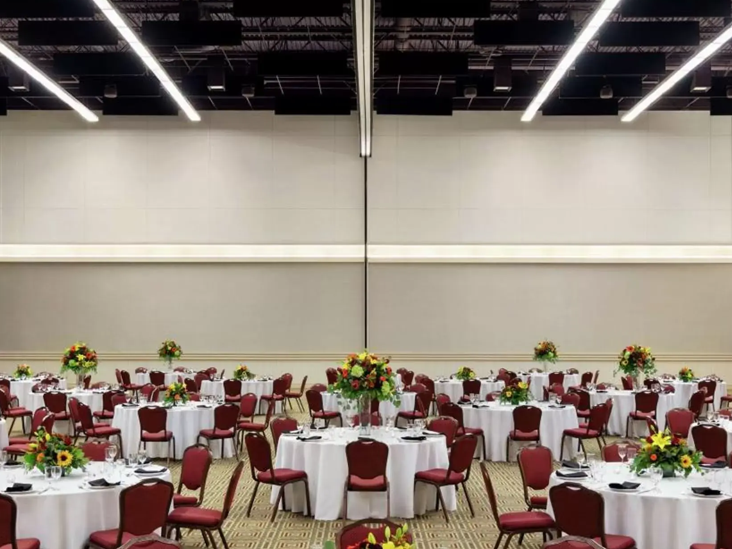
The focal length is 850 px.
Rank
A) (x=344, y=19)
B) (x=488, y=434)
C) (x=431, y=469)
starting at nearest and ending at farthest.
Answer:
1. (x=431, y=469)
2. (x=488, y=434)
3. (x=344, y=19)

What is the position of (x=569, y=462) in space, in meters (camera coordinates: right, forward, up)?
(1.79, 7.36, -1.65)

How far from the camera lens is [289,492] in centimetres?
951

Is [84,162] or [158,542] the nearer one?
[158,542]

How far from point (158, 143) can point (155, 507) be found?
1818cm

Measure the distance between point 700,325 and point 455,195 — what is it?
7.47 m

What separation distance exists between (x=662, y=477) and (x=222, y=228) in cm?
1747

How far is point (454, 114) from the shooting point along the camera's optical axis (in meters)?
23.2

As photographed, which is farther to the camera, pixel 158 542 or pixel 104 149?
pixel 104 149

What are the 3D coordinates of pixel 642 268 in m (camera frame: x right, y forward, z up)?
(7.44, 22.92, 0.14)

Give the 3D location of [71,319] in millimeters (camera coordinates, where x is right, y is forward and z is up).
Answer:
(-7925, 22794, -1240)

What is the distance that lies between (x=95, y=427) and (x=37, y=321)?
37.5ft

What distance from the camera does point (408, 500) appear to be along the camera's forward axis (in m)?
9.08

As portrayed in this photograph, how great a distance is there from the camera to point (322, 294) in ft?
74.6

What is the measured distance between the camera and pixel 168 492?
20.8ft

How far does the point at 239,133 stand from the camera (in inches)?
911

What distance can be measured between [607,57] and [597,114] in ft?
15.2

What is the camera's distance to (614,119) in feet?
76.3

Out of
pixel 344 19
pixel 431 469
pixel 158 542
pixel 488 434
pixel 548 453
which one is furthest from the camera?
pixel 344 19

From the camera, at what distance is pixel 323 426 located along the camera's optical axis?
48.0 feet

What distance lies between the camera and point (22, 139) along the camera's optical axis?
75.9ft

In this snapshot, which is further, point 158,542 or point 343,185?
point 343,185

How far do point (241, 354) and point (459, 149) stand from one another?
806 centimetres
